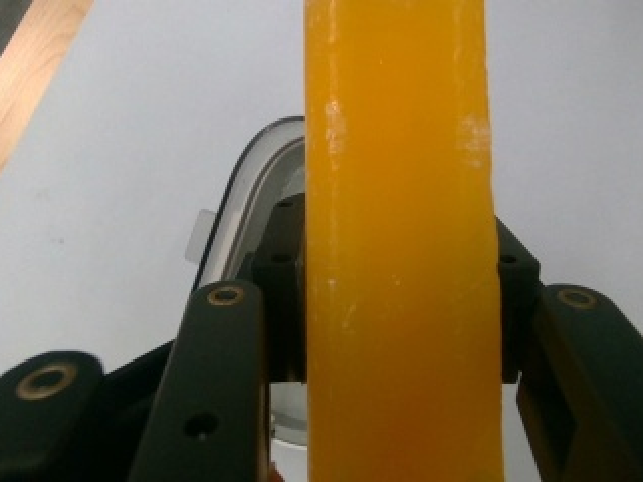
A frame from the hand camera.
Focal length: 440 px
From the camera's viewpoint, the closer of the white container at (250, 189) and pixel (157, 93) is the white container at (250, 189).
The orange block at (402, 250) and the white container at (250, 189) sit about 13.5 cm from each other.
The image puts the orange block at (402, 250) at a depth of 7.4 cm.
Pixel (260, 187) has a depth from the camera of 19.9 cm.
The estimated distance from pixel (398, 45) to pixel (443, 99) is 1.3 cm.
